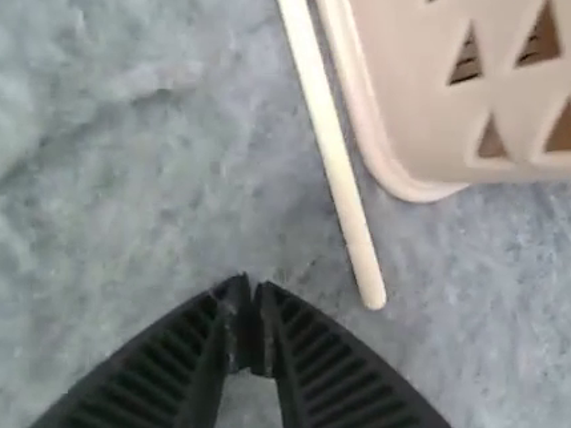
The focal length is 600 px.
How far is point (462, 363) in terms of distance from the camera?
0.174 meters

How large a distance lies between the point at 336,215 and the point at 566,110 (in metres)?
0.059

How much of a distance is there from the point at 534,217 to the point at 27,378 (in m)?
0.149

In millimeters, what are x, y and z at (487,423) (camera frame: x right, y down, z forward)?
(58, 60, 178)

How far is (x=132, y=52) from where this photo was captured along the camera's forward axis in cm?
12.8

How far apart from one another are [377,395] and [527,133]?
2.40 inches

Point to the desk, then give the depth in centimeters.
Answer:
(15, 83), 11.7 centimeters

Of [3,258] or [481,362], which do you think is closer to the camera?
[3,258]

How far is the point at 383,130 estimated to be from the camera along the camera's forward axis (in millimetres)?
154

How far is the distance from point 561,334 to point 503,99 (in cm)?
10.4

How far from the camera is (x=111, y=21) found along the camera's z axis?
0.126 m

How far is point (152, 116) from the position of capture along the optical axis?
0.130 m

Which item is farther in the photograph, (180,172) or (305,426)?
(180,172)

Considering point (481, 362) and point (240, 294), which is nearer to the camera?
point (240, 294)

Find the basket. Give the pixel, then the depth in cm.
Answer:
[519, 56], 11.6 cm

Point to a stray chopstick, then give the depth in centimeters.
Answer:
(314, 110), 14.9 centimeters

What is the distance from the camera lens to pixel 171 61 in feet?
0.434

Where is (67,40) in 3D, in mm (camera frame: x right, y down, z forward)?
(-45, -35, 122)

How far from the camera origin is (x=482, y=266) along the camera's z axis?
17.8cm

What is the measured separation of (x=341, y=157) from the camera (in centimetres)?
15.2
